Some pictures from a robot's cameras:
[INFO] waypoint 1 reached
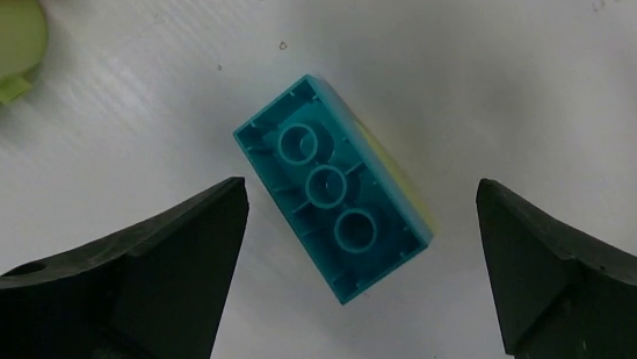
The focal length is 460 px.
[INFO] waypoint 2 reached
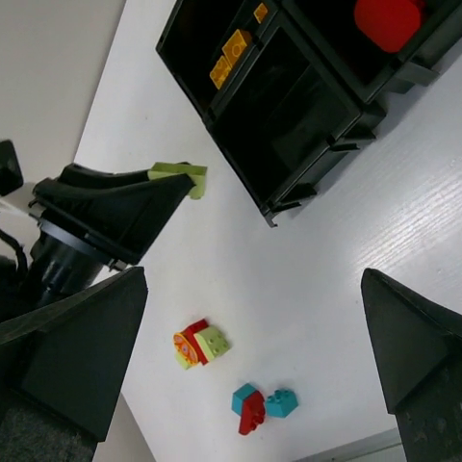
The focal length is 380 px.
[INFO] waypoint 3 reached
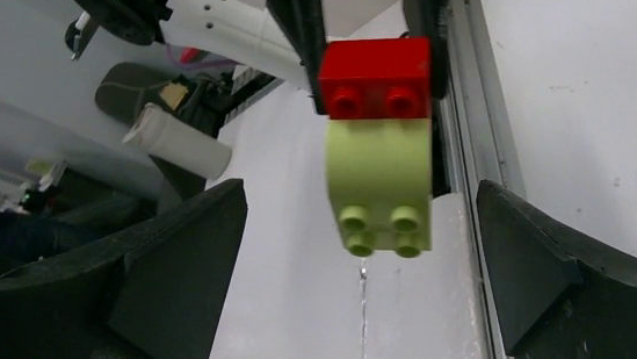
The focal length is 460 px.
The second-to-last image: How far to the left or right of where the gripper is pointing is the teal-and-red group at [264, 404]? 0.1 centimeters right
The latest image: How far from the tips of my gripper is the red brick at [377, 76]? 3.9 centimeters
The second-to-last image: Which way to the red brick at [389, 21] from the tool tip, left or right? right
